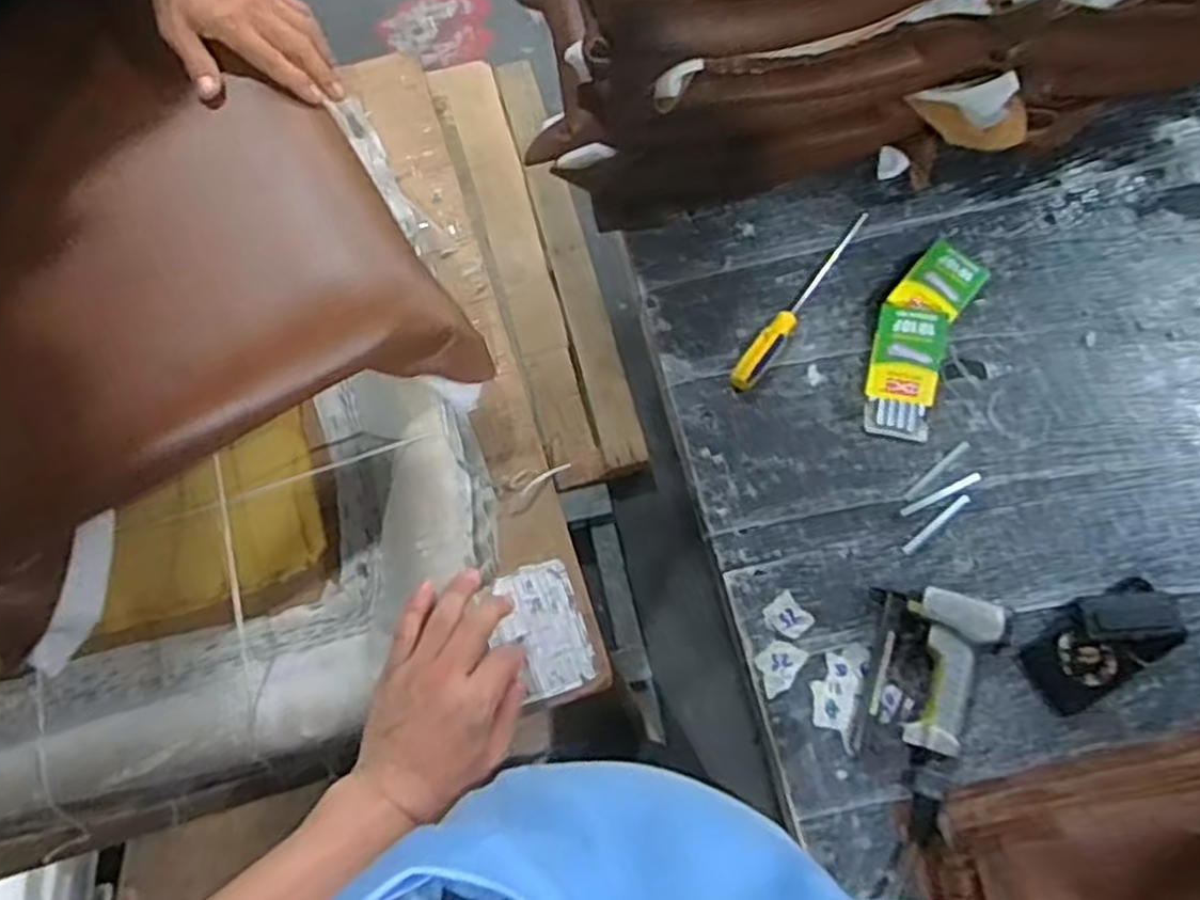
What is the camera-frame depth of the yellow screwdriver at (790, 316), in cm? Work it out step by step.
Edges: (865, 210), (733, 389)
Actual span across the view ≈ 27.6 cm
Span in the image = sqrt((865 - 733)^2 + (389 - 210)^2) = 222 px
Focal length ≈ 830 px
Depth = focal length * actual span / span in the image = 830 * 27.6 / 222 = 103.2 cm
